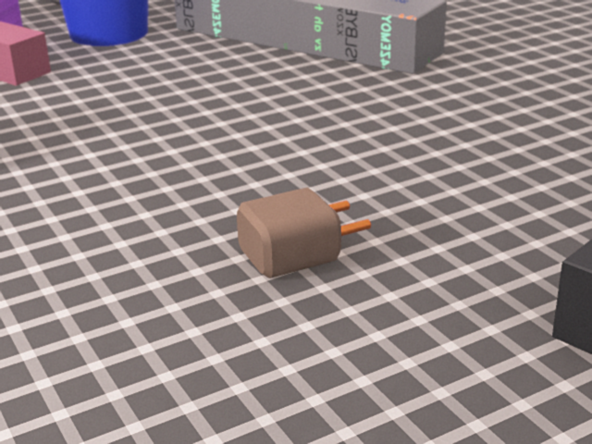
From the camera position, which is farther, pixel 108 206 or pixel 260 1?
pixel 260 1

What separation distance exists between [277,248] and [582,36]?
363 mm

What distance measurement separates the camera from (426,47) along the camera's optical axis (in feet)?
1.939

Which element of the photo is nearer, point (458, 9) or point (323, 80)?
point (323, 80)

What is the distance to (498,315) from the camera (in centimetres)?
35.8

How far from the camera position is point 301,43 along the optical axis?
621 mm

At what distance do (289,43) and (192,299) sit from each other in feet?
0.973

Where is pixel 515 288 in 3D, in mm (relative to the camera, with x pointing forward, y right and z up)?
(374, 87, -26)

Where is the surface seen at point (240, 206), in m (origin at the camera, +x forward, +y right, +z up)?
(0.391, -0.023, 0.006)

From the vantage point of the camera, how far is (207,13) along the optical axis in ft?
2.142

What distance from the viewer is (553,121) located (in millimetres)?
517

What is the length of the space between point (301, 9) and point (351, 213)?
22.4 cm

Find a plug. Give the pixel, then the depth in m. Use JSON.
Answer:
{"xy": [292, 231], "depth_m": 0.374}

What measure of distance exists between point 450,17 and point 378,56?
120mm

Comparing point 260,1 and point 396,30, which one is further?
point 260,1

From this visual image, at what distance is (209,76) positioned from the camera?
1.937 ft

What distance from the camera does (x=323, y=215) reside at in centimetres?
38.1

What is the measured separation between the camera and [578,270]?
32.5cm
